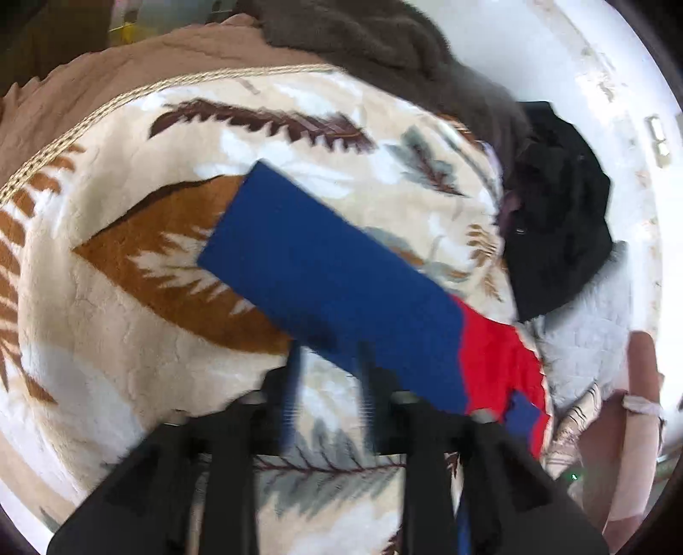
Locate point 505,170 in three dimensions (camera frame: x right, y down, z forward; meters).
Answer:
(0.365, -0.225, 0.421)

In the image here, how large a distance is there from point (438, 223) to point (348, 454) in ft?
0.865

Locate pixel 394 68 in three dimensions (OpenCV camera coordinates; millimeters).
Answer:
(102, -329, 303)

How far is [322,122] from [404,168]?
114 millimetres

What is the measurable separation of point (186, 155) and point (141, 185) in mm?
37

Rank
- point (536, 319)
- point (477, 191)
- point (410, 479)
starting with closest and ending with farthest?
point (410, 479) < point (477, 191) < point (536, 319)

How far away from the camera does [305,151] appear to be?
0.204m

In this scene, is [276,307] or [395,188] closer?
[276,307]

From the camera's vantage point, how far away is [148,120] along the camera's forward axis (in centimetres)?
12.6

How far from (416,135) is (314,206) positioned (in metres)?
0.252

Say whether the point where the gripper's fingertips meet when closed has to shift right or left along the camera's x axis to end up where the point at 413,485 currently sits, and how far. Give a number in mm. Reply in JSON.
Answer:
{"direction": "right", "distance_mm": 20}

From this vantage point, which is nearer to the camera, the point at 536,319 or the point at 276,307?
the point at 276,307

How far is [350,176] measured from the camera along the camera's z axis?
0.750 feet

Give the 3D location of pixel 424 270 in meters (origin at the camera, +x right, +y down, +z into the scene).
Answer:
(0.094, -0.008, 0.247)

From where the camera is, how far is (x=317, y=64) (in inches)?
10.12

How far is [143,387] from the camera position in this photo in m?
0.093

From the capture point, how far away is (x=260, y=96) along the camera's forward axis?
0.192m

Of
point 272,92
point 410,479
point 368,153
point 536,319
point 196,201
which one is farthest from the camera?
point 536,319

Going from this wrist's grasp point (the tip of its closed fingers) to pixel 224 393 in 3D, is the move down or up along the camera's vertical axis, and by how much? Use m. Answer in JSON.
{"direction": "down", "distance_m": 0.024}

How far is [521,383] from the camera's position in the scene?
0.333 metres

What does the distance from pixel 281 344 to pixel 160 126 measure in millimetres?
168

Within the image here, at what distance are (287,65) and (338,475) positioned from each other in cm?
38.9

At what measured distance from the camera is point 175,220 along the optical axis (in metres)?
0.126

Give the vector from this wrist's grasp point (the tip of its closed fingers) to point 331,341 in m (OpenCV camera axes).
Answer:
(0.001, 0.003, 0.024)

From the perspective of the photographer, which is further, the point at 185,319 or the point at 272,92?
the point at 272,92

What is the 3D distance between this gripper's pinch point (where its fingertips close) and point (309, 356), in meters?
0.026

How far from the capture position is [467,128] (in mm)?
393
